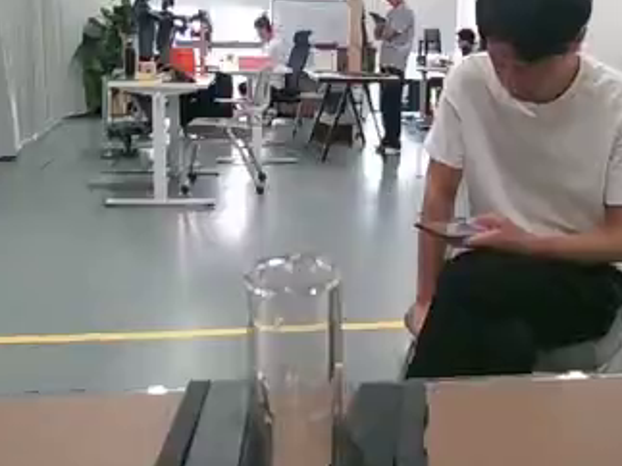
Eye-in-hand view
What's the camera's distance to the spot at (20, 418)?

61.1 centimetres

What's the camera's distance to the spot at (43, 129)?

656.7 centimetres

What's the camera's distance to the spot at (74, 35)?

672.6 centimetres

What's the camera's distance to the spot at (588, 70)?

139.3 centimetres

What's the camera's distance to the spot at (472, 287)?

137.0 centimetres

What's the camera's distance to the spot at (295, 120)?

700.4 centimetres

